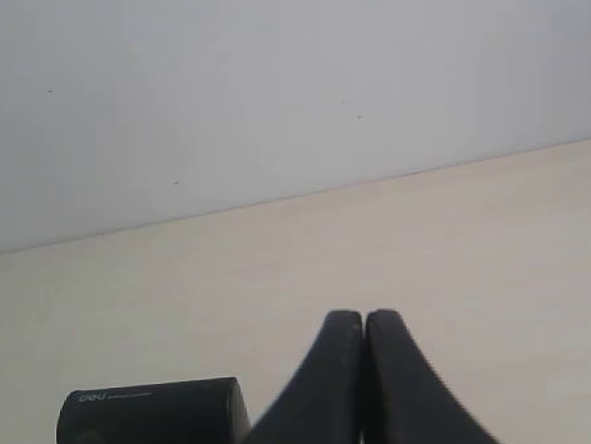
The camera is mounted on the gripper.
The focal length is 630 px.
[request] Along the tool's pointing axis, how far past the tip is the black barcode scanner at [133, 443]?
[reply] approx. 15.6 cm
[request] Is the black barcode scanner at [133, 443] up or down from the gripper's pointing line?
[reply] down
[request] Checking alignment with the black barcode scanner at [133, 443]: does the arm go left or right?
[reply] left
